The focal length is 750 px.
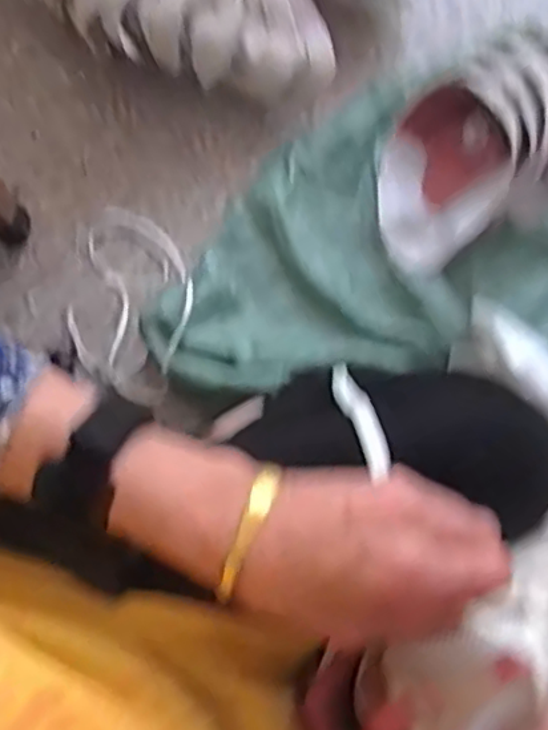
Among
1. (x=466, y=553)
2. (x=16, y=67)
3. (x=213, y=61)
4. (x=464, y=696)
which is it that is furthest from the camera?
(x=16, y=67)

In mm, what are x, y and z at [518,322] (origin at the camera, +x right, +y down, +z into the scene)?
(281, -50, 841)

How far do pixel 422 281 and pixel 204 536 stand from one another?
591 mm

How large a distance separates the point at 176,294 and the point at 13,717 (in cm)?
60.7

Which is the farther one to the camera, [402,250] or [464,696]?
[402,250]

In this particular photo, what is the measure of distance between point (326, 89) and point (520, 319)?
1.240 ft

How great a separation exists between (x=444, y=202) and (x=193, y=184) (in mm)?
308

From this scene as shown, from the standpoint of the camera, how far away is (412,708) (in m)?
0.366

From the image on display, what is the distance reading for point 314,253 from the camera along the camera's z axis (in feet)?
2.922

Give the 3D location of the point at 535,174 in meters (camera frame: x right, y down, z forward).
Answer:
(0.312, -0.228, 0.870)

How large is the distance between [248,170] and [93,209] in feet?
0.640

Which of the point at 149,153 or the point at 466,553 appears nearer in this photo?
the point at 466,553

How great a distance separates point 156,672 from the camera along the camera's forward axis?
1.161 feet

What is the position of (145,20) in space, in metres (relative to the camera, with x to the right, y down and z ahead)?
(-0.146, -0.400, 0.883)

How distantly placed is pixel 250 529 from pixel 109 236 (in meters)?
0.668

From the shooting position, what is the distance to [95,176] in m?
0.943

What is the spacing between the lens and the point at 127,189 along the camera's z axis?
0.943 m

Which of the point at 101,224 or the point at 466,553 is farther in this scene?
the point at 101,224

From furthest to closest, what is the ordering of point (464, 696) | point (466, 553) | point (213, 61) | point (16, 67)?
point (16, 67) → point (213, 61) → point (464, 696) → point (466, 553)

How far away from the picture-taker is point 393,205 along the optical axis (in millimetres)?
892

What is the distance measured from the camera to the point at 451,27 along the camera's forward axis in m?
1.010

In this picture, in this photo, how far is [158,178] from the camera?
94.1 cm

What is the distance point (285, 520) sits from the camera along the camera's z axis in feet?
1.112
